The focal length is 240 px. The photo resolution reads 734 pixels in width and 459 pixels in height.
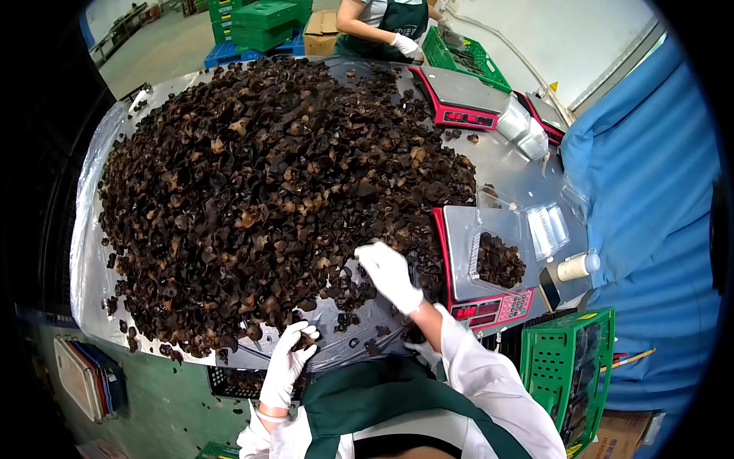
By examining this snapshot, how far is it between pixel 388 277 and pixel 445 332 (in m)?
0.15

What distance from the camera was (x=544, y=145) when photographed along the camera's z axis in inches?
31.98

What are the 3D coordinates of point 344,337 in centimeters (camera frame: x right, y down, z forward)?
(-5.3, 23.3, 50.1)

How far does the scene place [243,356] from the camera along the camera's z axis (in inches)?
17.60

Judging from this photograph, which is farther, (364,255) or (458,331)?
(364,255)

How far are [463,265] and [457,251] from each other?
0.03 meters

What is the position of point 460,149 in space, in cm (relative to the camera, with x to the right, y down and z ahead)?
(32.0, -29.8, 73.9)

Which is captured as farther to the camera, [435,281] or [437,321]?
[435,281]

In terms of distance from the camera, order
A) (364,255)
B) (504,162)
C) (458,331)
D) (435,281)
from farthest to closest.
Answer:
(504,162) → (435,281) → (364,255) → (458,331)

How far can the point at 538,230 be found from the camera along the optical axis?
0.65m

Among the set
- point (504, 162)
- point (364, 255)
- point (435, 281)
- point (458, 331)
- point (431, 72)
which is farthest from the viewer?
point (504, 162)

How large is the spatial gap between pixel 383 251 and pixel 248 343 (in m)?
0.38

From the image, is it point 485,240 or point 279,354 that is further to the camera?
point 485,240

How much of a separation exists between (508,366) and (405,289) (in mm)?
238

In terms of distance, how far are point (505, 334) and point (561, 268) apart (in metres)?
0.34

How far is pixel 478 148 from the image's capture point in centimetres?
76.9

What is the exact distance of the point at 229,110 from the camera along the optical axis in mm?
394

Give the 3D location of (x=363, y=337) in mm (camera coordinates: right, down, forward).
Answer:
(-9, 234, 507)

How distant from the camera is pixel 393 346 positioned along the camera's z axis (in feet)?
1.68

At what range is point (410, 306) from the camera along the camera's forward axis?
0.41m

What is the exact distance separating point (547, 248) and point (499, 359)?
0.57 m

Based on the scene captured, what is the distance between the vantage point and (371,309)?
1.743ft

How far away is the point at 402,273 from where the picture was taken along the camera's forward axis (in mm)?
430
